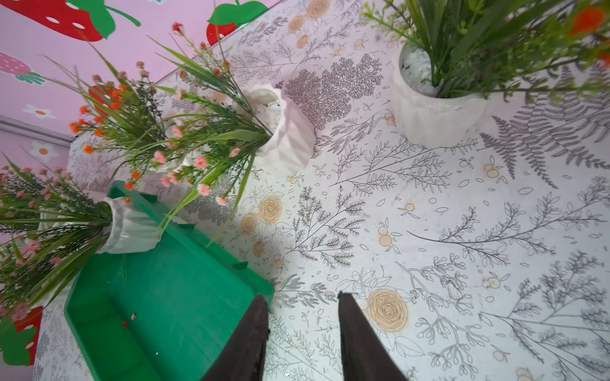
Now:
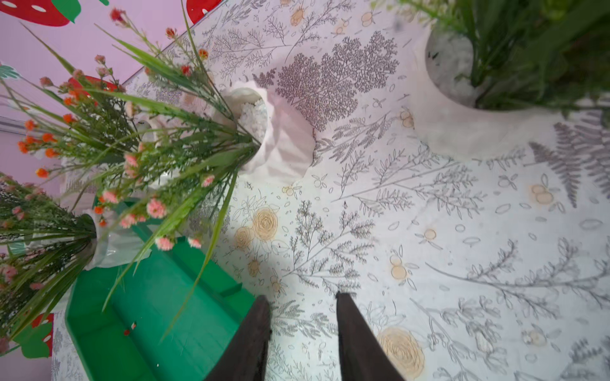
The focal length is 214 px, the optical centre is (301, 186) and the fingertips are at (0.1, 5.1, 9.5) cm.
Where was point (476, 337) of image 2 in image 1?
[448, 287]
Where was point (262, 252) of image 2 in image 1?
[267, 234]
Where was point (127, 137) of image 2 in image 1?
[157, 127]
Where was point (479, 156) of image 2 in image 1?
[444, 143]
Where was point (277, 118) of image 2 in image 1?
[288, 112]
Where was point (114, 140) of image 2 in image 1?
[147, 128]
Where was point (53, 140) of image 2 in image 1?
[102, 122]
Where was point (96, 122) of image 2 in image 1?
[134, 113]
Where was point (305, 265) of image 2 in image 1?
[306, 242]
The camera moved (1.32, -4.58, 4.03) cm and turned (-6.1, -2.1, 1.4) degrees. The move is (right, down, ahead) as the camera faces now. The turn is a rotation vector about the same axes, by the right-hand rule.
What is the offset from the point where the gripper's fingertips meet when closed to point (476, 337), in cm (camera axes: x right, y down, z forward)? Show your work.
Match in image 1: (448, 287)
Lens distortion: small
Without the rotation = (448, 287) rotated by (6.1, 2.1, -1.4) degrees = (455, 259)
Disparity in y = 259 - 337 = -78 px
Pixels from centre = 259 - 186 = 73 px
Depth = (focal length · move down - pixels from centre · move ahead) / disparity = (214 · (-4.58) - 73 · 4.03) / (-78) = (-980.12 - 294.19) / (-78) = -1274.31 / (-78) = 16.3 cm
Right of the camera ≈ 13.4 cm
Down from the camera ≈ 10.7 cm
From the fingertips = (right, down, depth) - fingertips = (13.4, 10.7, 16.3) - (0.1, 5.1, 9.5) = (13.3, 5.6, 6.8) cm
If I closed now, would that point be between the fingertips? no
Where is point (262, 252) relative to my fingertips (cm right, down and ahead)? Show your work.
Match in image 1: (267, 234)
Lens distortion: small
Without the rotation = (267, 234) rotated by (6.1, 2.1, -1.4) degrees = (276, 211)
Disparity in y = 211 - 252 = -41 px
Pixels from centre = 211 - 186 = 25 px
Depth = (focal length · move down - pixels from centre · move ahead) / disparity = (214 · (-4.58) - 25 · 4.03) / (-41) = (-980.12 - 100.75) / (-41) = -1080.87 / (-41) = 26.4 cm
Right of the camera ≈ -4.8 cm
Down from the camera ≈ 7.5 cm
From the fingertips = (right, down, depth) - fingertips = (-4.8, 7.5, 26.4) - (0.1, 5.1, 9.5) = (-4.9, 2.4, 16.9) cm
If I closed now, would that point be between the fingertips? no
